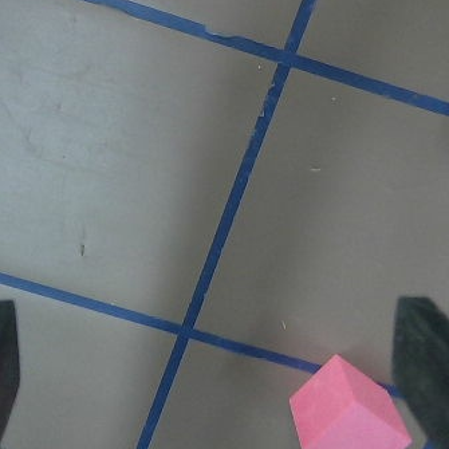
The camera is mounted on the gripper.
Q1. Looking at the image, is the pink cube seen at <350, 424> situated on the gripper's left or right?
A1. Right

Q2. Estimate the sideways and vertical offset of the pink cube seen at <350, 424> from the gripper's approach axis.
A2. Right by 4.8 inches, down by 8.4 inches

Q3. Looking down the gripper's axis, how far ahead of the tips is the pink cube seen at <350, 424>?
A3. 10.3 inches

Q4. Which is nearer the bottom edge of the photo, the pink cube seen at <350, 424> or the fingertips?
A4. The pink cube seen at <350, 424>

